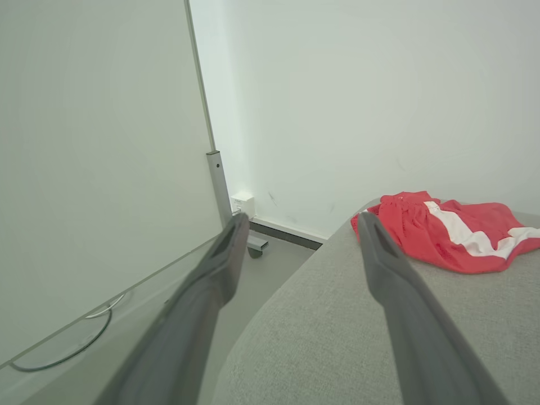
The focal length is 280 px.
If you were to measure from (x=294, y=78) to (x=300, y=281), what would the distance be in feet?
2.063

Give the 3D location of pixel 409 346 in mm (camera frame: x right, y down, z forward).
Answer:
(34, 35, 64)

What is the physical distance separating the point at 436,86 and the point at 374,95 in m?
0.144

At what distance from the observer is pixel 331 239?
0.463 meters

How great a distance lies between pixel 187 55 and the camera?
78.6 cm

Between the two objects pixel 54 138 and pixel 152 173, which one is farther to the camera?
pixel 152 173

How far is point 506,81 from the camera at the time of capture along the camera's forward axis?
49.2 cm

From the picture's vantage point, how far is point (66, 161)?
2.096 ft

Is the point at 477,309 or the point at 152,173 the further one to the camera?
the point at 152,173

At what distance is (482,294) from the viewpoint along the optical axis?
0.281 meters

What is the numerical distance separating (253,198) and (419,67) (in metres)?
0.699

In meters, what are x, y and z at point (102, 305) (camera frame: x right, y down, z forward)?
(-0.439, 0.272, 0.768)

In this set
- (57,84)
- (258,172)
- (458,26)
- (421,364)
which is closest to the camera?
(421,364)

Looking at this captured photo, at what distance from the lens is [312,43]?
0.720 meters

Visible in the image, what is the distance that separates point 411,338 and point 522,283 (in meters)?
0.337

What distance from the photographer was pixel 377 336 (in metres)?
0.270

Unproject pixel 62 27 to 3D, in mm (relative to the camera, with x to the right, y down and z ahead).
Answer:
(-426, -359, 574)

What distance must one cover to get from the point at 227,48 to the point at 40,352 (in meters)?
1.006

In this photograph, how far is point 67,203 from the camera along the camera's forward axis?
2.164 ft

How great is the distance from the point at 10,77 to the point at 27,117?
7.7 cm

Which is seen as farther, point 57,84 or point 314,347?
point 57,84

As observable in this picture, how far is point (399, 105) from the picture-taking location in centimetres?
63.7

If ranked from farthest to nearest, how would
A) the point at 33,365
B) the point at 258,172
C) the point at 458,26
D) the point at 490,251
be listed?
the point at 258,172, the point at 33,365, the point at 458,26, the point at 490,251
